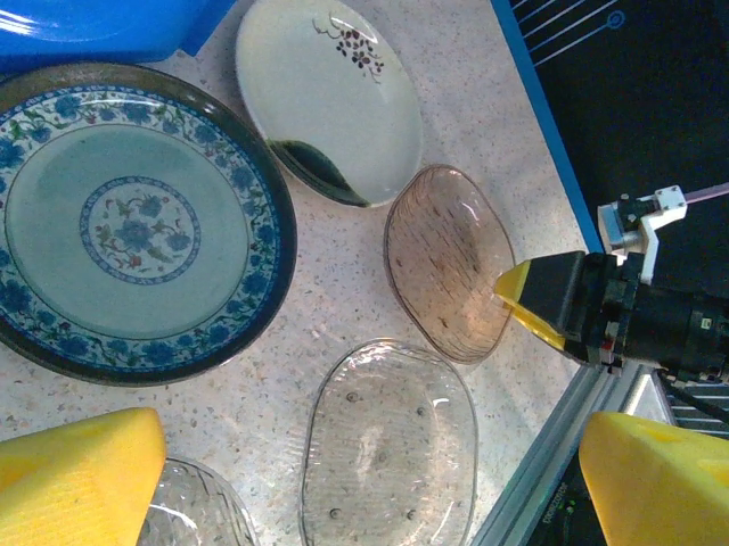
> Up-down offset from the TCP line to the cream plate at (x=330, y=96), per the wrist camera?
Up: 4.2 centimeters.
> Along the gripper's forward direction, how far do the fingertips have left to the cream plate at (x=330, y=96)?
26.6 centimeters.
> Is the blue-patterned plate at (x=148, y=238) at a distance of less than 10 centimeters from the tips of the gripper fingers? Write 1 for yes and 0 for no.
0
